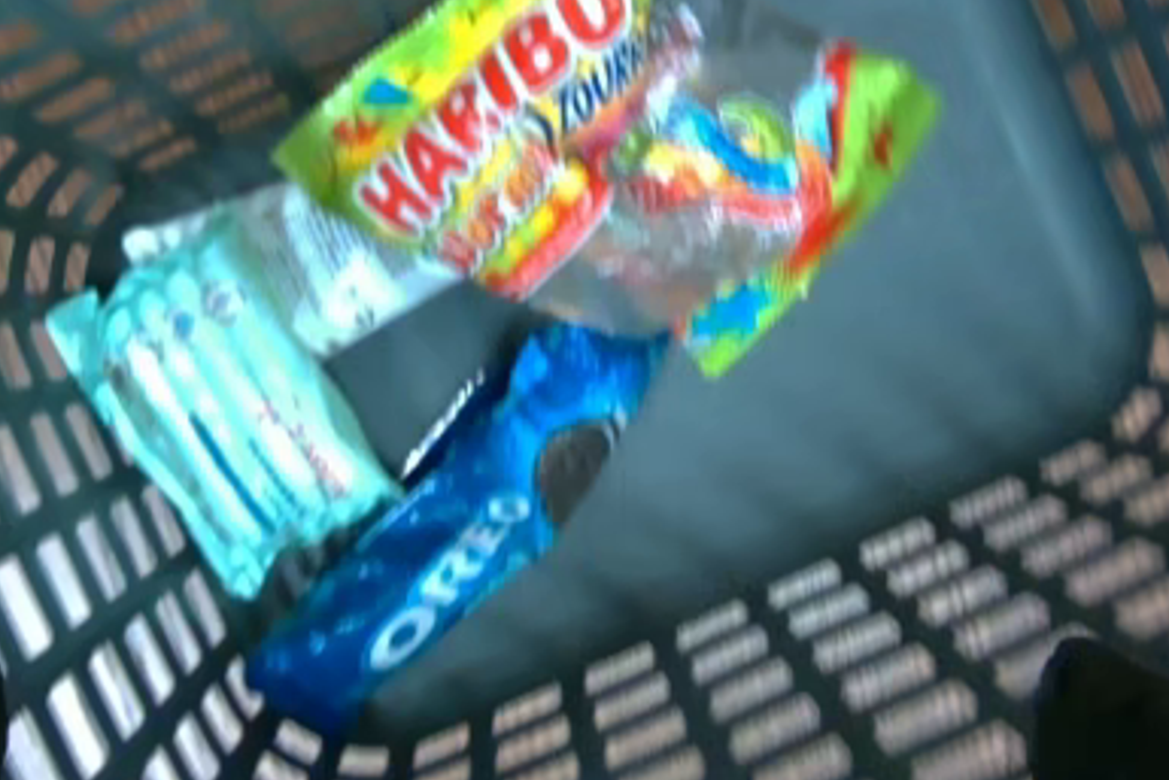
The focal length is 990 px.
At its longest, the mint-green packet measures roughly 11.3cm.
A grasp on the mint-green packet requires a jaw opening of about 7.0cm.
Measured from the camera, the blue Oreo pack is 34.7cm away.
